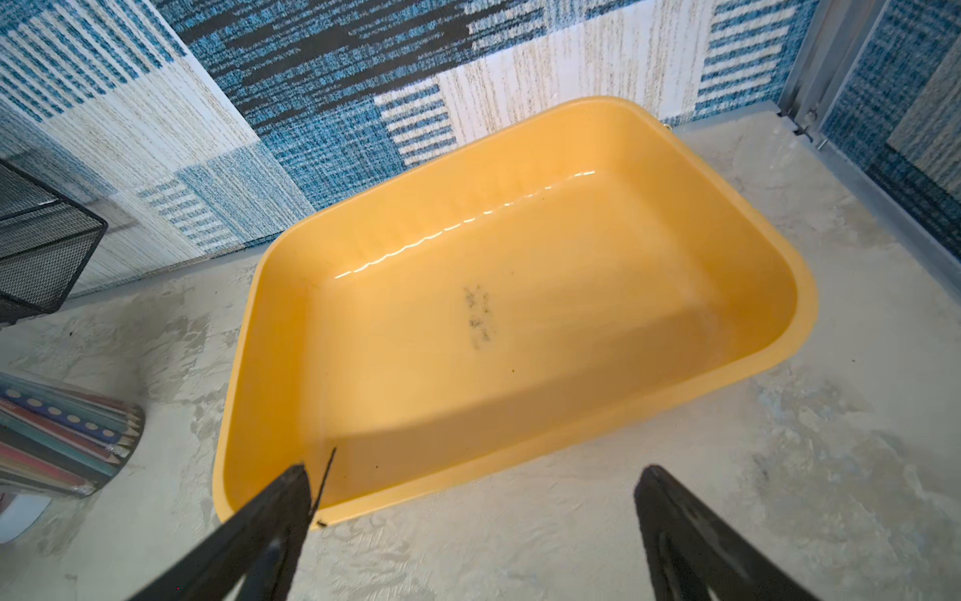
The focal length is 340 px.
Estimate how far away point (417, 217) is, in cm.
34.6
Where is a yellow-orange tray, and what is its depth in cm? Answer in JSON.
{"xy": [520, 363], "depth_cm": 26.4}
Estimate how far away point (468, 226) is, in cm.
35.7
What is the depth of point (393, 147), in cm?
39.5
